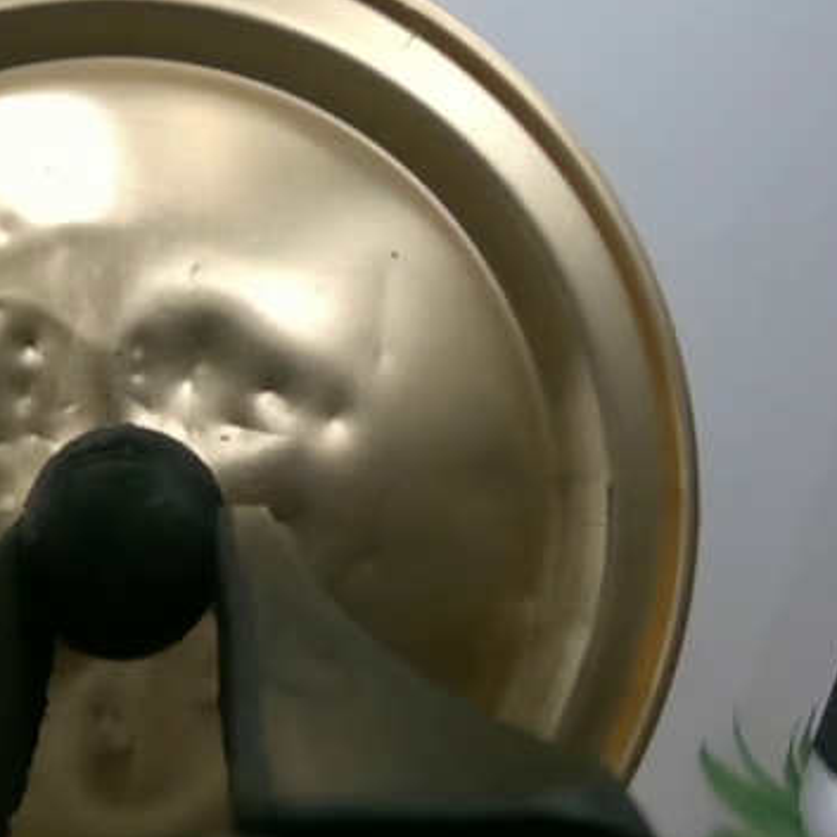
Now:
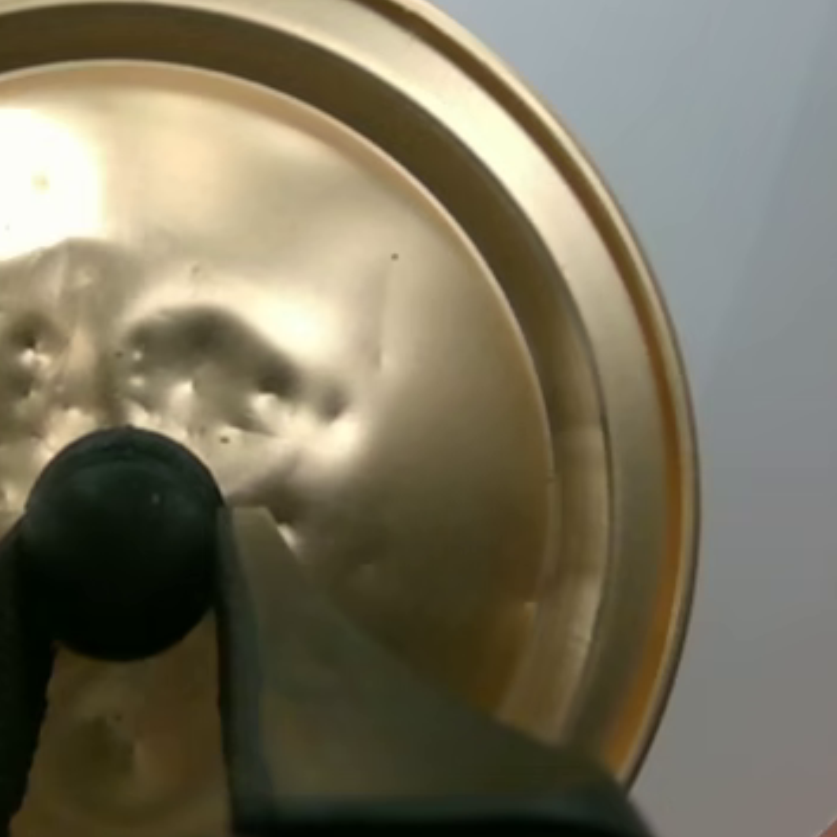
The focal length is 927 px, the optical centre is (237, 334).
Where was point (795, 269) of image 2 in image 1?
out of view
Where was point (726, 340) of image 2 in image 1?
[809, 519]
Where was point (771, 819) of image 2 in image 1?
out of view
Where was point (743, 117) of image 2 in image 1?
[830, 287]
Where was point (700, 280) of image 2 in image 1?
[782, 454]
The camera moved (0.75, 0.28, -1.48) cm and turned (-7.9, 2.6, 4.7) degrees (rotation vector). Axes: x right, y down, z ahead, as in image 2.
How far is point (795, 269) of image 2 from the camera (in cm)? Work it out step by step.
In image 1: out of view, so can't triangulate
Depth by eye ≈ 50.0 cm
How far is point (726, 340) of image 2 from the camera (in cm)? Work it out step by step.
In image 1: (809, 519)
Lens distortion: too large to triangulate
Depth by eye ≈ 49.6 cm
